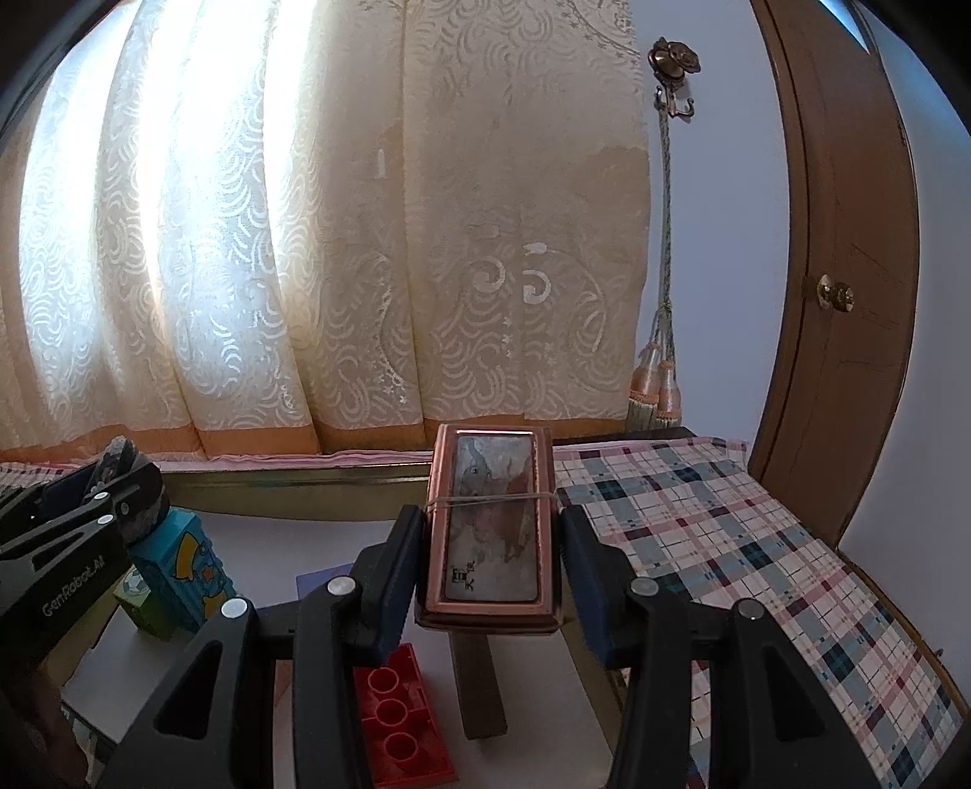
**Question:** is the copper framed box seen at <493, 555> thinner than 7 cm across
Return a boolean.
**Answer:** true

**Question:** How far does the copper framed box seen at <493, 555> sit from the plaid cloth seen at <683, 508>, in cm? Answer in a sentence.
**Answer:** distance from the plaid cloth seen at <683, 508> to the copper framed box seen at <493, 555> is roughly 22.7 cm

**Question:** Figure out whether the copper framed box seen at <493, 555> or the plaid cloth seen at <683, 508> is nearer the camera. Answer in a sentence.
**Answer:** When the plaid cloth seen at <683, 508> and the copper framed box seen at <493, 555> are compared by distance to the camera, the closer is the copper framed box.

